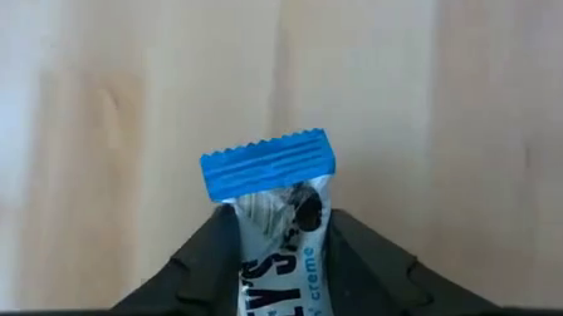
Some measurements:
### For this image, is the camera closer to pixel (498, 38) or not, when compared with the blue-and-white wrapped candy bar @ (272, 228)? Answer yes or no.
no

### Along the viewing direction, how far away is pixel (33, 232)? Give it in centimetres. No need to be exact.
13

### How far off is pixel (380, 201) from whoever took this picture? Give it in centimetres. No need to be exact.
12

### How far does the camera sit from pixel (371, 177)? Give it in centimetres. No need to be exact.
12

### i need the depth for pixel (519, 161)
Give it in centimetres. No need to be exact.
12

